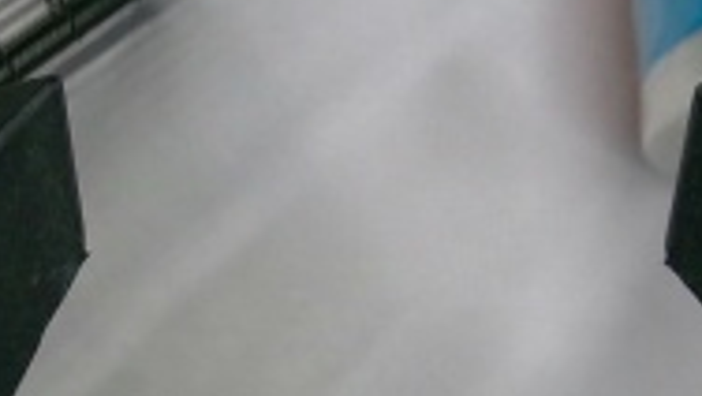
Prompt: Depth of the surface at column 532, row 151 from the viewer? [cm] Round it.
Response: 15 cm or so.

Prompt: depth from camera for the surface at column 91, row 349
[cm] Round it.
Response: The camera is 13 cm from the surface at column 91, row 349.

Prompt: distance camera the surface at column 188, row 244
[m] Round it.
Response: Roughly 0.14 m.

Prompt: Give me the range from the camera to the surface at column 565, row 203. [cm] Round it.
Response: I'd estimate 15 cm.

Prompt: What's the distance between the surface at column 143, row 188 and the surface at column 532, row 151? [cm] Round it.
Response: Approximately 7 cm.

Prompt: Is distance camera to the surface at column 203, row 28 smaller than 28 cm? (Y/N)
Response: Y

